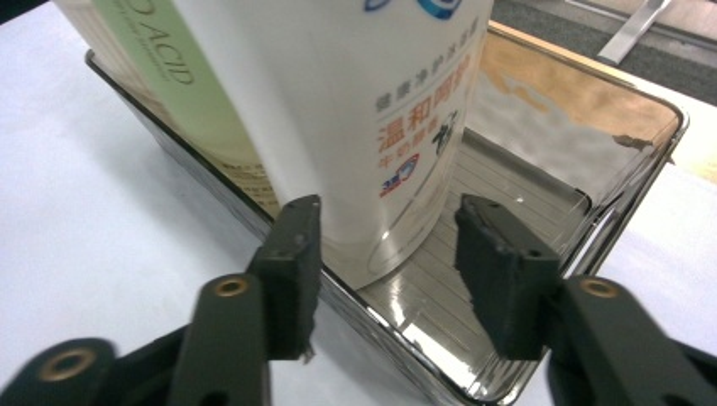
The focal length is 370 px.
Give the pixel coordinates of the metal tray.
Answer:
[594,210]

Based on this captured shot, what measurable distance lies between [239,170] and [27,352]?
0.16 m

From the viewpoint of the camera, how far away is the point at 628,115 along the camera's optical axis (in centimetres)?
17.3

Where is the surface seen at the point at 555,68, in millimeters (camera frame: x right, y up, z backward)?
(98, 66, -181)

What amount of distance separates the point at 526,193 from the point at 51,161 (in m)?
0.33

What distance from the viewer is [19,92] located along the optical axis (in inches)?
12.15

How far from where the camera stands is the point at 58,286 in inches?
8.49

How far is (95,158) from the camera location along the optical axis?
0.869 ft

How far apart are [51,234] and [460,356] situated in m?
0.26

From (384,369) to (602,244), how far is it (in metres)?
0.11

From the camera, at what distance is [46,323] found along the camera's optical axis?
0.672ft

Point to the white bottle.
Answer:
(355, 127)

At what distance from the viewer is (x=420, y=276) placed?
0.661ft

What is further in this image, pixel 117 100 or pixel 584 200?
pixel 117 100

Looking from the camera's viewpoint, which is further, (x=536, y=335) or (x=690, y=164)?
(x=690, y=164)

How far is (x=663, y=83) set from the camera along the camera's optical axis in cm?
111.4

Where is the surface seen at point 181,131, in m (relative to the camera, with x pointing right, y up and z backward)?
(-0.077, 0.031, -0.160)

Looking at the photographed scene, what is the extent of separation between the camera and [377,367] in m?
0.18
